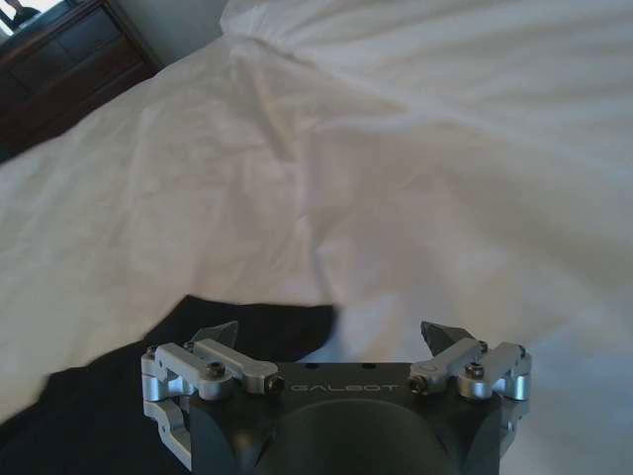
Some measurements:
Tell me the distance from the camera to the white duvet at (396, 178). Its depth is about 39.6cm.
Tell me the distance from the camera to point (304, 332). Its depth is about 31.4cm.
Tell me the distance from the camera to point (240, 148). Its depth is about 60.2cm.
Tell me the distance from the camera to point (186, 238). Its depth is about 50.8cm.
